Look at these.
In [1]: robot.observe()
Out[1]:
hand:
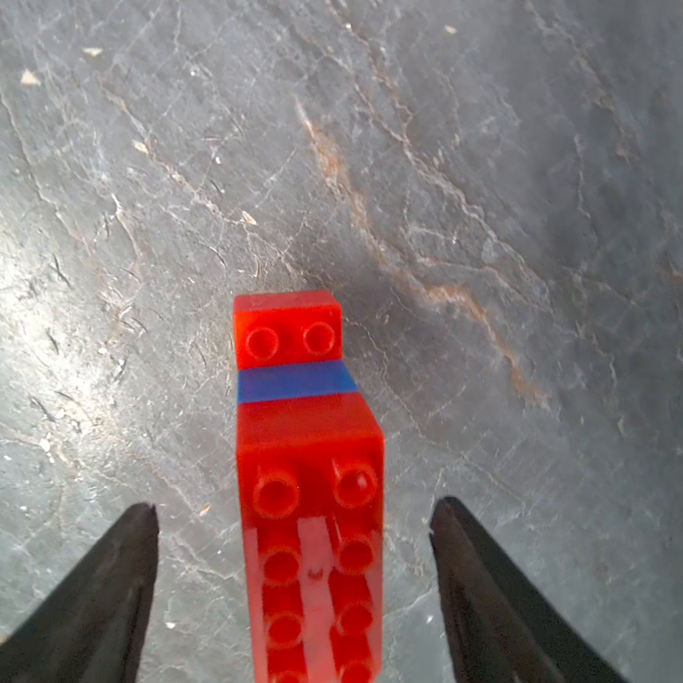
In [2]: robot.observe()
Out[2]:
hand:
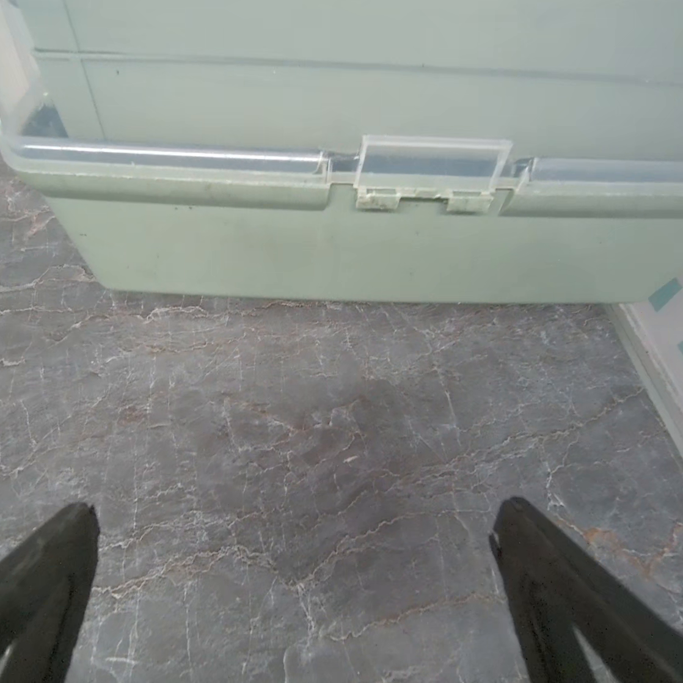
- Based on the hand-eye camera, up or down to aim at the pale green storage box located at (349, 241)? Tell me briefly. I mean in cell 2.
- Direction: up.
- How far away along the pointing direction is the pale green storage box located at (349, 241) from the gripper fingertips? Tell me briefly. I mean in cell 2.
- 6.7 inches forward.
